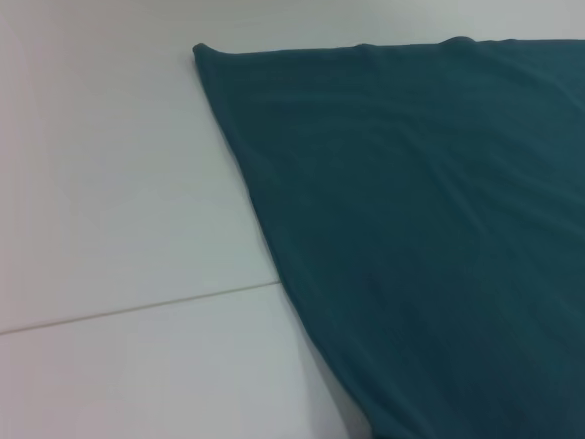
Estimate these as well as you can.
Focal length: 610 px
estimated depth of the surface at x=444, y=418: 33.9 cm
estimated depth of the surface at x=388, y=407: 33.8 cm
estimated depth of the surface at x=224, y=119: 52.5 cm
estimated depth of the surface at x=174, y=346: 35.5 cm
